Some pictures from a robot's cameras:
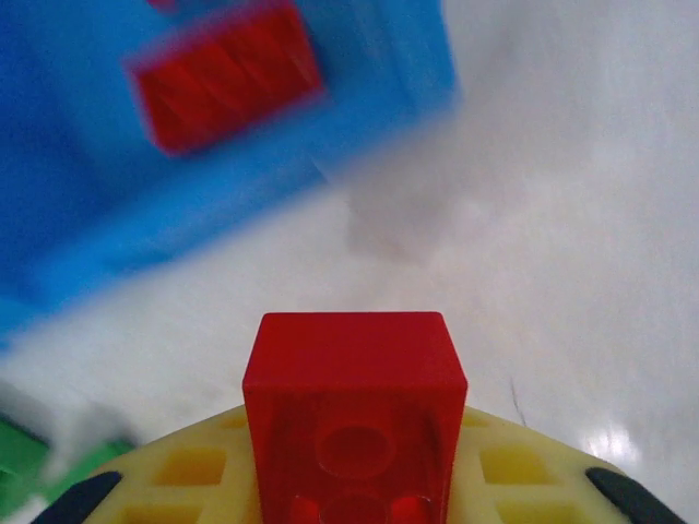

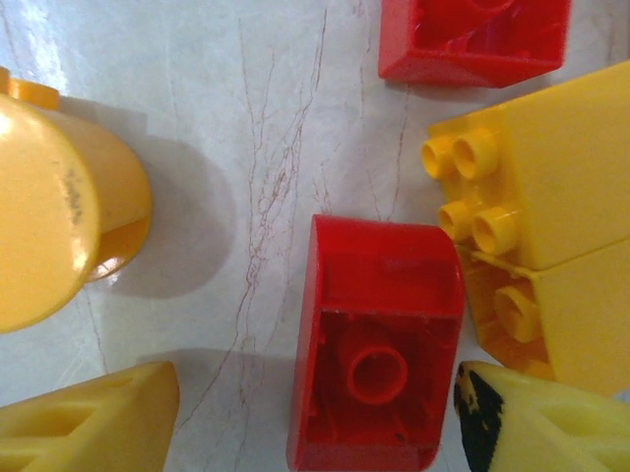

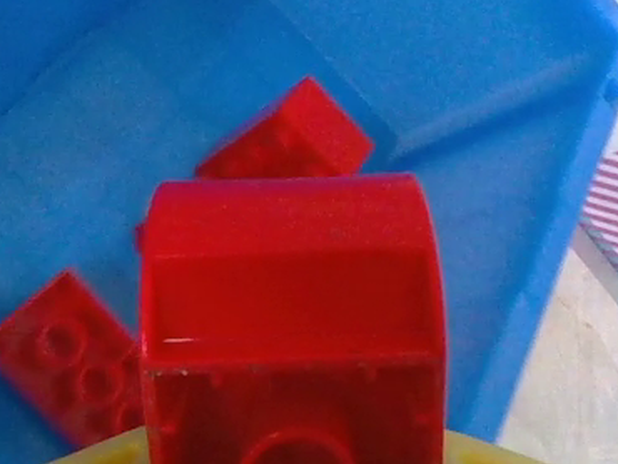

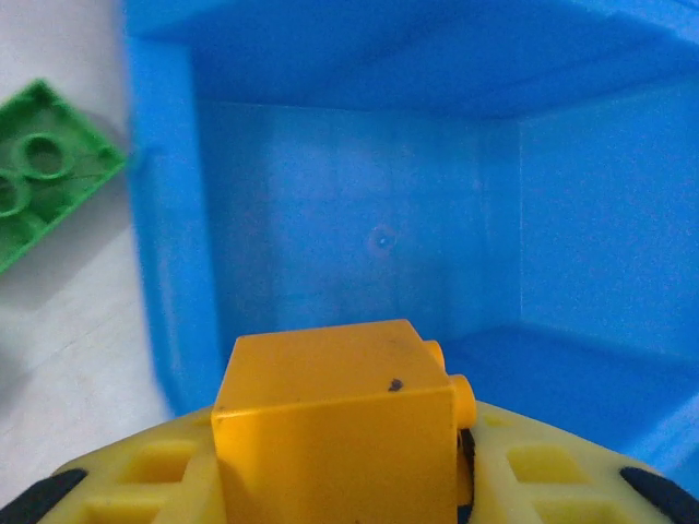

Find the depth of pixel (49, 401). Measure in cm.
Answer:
14.7
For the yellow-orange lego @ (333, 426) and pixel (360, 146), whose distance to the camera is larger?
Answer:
pixel (360, 146)
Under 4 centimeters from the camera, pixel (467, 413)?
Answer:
nope
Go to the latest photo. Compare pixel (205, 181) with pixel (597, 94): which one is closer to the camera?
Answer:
pixel (205, 181)
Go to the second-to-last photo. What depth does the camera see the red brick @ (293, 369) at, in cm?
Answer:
6.6
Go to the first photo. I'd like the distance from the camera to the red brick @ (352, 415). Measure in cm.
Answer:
5.7
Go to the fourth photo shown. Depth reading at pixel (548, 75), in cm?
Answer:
17.1
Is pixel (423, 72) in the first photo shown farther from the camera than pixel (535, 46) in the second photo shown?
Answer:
yep
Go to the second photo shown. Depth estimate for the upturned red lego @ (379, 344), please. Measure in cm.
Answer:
8.3
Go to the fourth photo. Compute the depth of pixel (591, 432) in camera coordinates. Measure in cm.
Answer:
15.4
